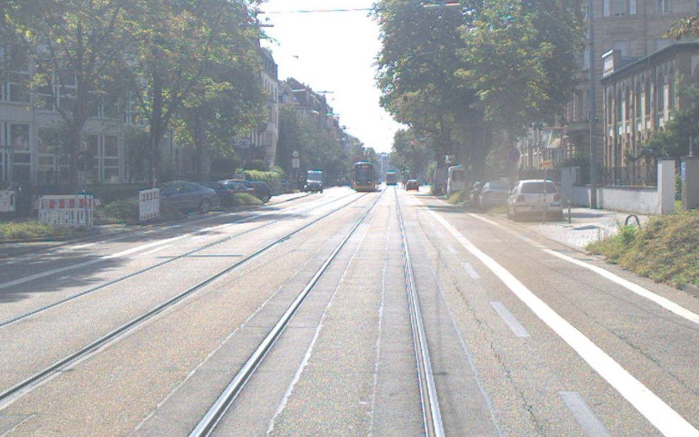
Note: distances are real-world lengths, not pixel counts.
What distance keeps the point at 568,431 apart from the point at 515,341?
3647mm

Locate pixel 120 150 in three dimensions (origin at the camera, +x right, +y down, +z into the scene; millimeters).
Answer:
(-14217, -4024, 68101)

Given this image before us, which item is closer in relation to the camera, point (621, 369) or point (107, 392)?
point (107, 392)

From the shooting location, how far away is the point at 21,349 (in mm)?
10360

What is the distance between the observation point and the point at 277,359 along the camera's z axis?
9.71 meters

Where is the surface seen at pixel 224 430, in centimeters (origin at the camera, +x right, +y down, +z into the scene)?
(-79, 128, 698)

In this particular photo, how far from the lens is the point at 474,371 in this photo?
888 centimetres

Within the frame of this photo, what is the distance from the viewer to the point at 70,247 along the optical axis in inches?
1042

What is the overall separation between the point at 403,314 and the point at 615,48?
64252 millimetres

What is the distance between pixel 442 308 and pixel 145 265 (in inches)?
314

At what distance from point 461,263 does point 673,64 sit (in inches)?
1657

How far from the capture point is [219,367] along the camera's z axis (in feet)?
30.2

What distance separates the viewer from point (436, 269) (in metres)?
18.1

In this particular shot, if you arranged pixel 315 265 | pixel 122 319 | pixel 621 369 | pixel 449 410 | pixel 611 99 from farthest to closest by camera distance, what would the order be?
pixel 611 99
pixel 315 265
pixel 122 319
pixel 621 369
pixel 449 410

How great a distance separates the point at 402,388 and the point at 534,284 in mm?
8178

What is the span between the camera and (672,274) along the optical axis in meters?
16.9

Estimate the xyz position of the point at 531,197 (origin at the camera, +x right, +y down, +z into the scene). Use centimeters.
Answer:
(638, -71, 3771)

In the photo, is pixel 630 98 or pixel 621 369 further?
pixel 630 98

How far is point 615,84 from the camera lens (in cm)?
7257

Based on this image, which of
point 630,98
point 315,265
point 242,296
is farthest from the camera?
point 630,98

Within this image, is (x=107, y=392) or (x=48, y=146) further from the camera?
(x=48, y=146)

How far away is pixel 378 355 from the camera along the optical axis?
9.60m

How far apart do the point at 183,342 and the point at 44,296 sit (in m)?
5.06
